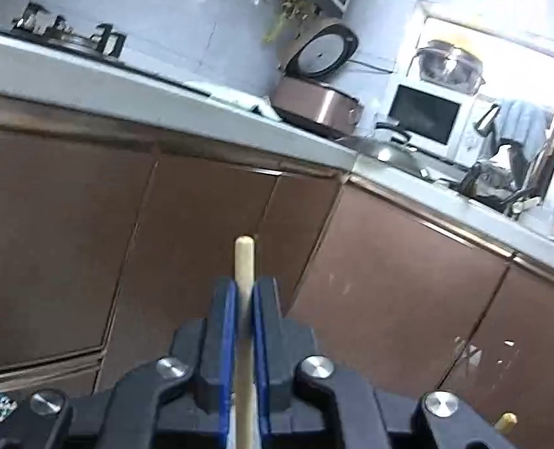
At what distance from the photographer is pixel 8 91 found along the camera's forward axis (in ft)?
0.892

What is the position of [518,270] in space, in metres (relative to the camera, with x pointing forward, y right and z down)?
(0.772, 0.530, 0.112)

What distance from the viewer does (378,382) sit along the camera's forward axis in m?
0.941

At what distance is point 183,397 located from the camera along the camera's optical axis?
79 mm

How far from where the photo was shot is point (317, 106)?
4.269ft

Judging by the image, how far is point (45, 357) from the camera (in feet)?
1.481

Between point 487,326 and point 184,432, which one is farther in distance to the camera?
point 487,326

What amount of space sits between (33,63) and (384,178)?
2.600 ft

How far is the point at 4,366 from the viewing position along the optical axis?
1.302ft

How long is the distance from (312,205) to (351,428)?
0.825 m

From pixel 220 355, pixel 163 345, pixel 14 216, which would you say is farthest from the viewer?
pixel 163 345

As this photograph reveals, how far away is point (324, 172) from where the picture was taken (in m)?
0.860

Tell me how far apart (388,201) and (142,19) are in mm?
777

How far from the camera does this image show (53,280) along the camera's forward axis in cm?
41.3

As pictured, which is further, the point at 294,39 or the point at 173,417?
the point at 294,39

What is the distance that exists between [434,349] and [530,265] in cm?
29.1

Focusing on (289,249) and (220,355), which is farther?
(289,249)

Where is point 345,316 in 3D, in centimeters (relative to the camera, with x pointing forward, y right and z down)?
(98.5, 17.1, 23.1)

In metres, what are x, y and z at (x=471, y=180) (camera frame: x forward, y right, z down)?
(0.837, 0.442, -0.091)

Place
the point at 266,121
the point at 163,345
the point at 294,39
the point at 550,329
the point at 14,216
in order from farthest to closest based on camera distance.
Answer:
1. the point at 294,39
2. the point at 550,329
3. the point at 163,345
4. the point at 266,121
5. the point at 14,216

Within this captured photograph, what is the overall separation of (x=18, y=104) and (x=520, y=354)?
3.279ft

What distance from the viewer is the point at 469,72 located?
1295mm

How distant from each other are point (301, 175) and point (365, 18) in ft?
3.444
